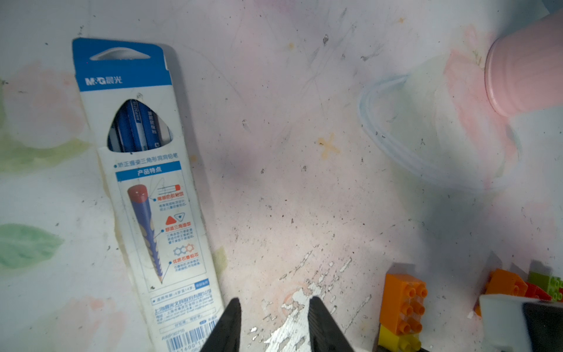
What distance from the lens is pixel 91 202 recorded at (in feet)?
0.42

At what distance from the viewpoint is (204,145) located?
0.15 m

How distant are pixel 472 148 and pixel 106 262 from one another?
1.236ft

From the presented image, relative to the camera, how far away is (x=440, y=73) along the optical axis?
21.7 centimetres

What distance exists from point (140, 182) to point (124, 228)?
2.8cm

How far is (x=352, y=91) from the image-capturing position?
0.602ft

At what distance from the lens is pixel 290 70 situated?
165 mm

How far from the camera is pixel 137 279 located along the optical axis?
0.12 m

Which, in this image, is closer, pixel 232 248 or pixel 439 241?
pixel 232 248

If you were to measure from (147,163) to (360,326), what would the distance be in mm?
231

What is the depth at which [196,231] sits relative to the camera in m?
0.13

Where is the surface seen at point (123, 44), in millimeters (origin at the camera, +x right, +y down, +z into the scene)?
(-91, -81, 119)

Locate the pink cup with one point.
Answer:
[527, 73]

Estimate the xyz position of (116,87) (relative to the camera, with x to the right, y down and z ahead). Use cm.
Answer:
(-9.2, -5.5, 11.5)

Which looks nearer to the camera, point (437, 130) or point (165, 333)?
point (165, 333)

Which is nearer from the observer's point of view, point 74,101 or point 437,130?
point 74,101

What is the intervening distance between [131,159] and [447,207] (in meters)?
0.31

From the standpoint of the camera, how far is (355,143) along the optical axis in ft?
0.61
